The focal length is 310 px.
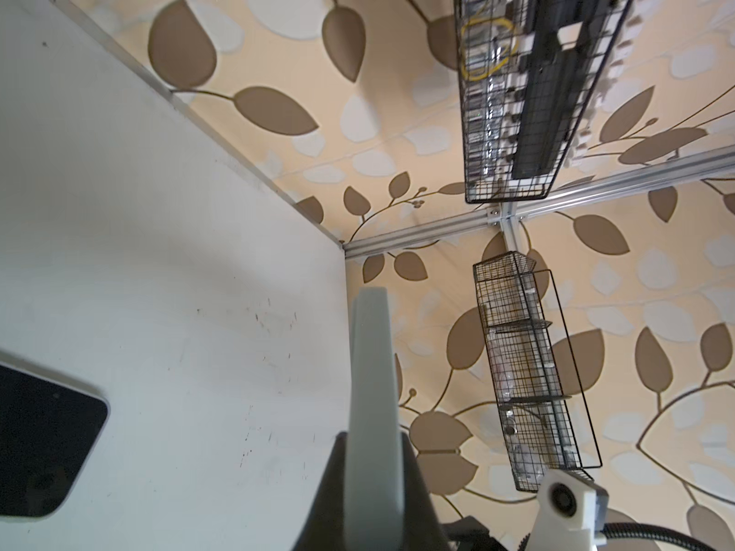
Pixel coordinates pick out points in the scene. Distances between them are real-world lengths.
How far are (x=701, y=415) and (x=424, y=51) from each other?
723 millimetres

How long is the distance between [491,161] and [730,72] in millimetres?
454

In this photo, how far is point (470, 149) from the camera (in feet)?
0.957

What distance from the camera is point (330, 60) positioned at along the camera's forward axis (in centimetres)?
37.6

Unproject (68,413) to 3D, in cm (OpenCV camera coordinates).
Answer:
(-21.6, 9.4, 22.5)

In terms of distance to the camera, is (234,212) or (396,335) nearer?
(234,212)

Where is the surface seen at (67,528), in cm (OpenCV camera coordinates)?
(-21.2, 16.8, 22.0)

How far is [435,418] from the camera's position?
0.683 m

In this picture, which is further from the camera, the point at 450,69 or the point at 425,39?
the point at 450,69

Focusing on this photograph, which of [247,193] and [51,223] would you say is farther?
[247,193]

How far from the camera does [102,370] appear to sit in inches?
10.09

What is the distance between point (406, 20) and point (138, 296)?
38.8 centimetres

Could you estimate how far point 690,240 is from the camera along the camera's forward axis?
23.59 inches

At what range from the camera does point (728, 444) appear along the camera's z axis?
19.85 inches

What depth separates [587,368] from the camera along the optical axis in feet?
1.970

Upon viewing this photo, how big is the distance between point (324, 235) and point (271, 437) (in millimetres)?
401

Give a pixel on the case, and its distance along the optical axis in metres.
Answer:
(369, 381), 0.070 metres

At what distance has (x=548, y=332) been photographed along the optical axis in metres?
0.616
